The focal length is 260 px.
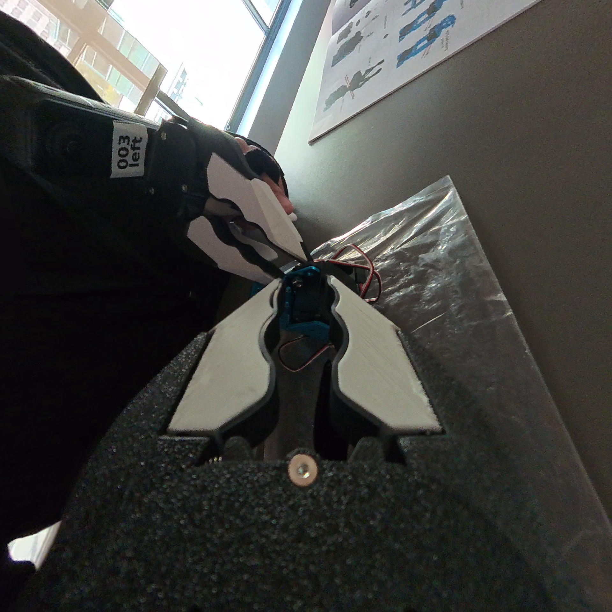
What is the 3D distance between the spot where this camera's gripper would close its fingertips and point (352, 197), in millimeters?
128

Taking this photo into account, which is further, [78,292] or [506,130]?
[78,292]

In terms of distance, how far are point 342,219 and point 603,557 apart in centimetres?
23.2

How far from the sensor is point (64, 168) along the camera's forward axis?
0.509ft

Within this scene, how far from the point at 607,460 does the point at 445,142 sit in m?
0.204

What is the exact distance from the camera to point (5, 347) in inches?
7.30

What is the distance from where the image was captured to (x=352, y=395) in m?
0.071

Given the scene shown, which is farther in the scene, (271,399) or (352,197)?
(352,197)

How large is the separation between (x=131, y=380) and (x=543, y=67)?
0.401 metres

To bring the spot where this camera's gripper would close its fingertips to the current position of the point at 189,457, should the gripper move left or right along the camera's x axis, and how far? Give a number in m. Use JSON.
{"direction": "left", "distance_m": 0.025}

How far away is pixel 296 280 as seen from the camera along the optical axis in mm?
151

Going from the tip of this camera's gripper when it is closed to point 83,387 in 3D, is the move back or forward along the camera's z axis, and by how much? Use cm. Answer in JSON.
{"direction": "forward", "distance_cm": 6.8}

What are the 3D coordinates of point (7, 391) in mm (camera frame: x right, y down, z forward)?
(-217, 62, 187)

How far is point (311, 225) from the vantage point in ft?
0.856

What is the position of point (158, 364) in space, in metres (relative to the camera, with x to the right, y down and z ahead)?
(-0.154, 0.061, 0.269)

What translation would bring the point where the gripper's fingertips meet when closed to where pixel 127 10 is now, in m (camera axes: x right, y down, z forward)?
(-1.104, -1.809, 1.435)

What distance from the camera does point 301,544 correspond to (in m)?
0.042

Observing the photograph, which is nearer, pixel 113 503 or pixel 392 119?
pixel 113 503

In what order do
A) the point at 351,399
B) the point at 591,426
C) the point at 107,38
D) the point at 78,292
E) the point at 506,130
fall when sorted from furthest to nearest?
the point at 107,38, the point at 78,292, the point at 506,130, the point at 591,426, the point at 351,399

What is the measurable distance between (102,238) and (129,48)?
88.81 inches

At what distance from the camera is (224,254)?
0.189m

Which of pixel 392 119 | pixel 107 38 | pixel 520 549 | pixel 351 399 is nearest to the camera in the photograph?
pixel 520 549

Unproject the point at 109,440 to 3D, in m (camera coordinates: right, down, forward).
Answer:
(-0.046, 0.032, 0.061)

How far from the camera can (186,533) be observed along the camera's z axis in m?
0.043

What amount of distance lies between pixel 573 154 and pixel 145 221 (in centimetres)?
32.5

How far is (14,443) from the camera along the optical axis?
19.3 cm
